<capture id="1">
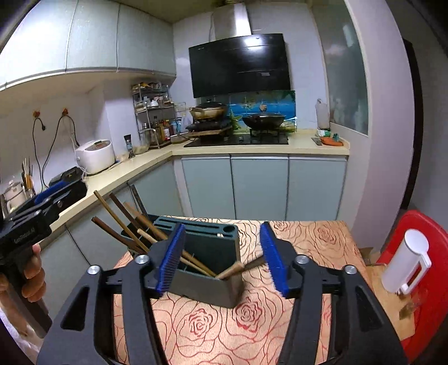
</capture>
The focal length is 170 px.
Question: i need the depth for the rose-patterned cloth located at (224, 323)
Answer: 24.6 cm, roughly.

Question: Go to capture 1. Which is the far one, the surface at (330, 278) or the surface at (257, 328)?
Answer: The farther one is the surface at (257, 328).

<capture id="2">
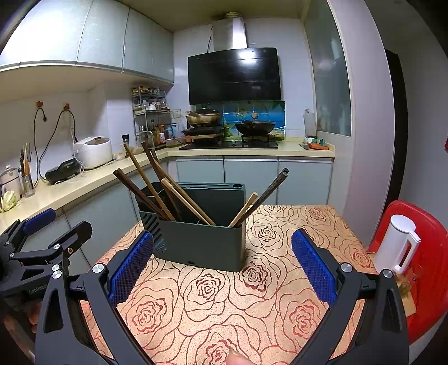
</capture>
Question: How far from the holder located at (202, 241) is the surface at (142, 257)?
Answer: I'd say 22.6 cm.

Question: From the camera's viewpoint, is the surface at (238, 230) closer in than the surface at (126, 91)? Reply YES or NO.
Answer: YES

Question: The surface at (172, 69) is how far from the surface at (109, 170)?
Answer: Somewhere around 135.5 cm.

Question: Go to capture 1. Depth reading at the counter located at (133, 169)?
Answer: Around 88.9 cm.

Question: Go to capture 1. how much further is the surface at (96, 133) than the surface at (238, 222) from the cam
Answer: Depth difference is 55.8 cm.

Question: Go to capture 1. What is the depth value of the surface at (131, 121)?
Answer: 123.7 cm, roughly.

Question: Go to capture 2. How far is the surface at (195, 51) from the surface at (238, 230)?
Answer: Best guess: 185.7 cm.

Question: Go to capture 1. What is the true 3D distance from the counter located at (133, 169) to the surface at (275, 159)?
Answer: Looks like 82.5 cm.

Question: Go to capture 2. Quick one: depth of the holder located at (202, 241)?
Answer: Looks like 30.4 cm.

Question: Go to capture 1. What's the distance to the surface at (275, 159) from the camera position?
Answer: Somewhere near 99.4 cm.

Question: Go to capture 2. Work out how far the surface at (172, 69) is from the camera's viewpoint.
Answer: It's 151.1 cm away.

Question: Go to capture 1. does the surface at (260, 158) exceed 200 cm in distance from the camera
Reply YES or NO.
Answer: NO

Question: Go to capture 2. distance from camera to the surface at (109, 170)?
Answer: I'd estimate 82.2 cm.

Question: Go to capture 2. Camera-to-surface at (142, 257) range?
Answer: 8.8 cm, roughly.

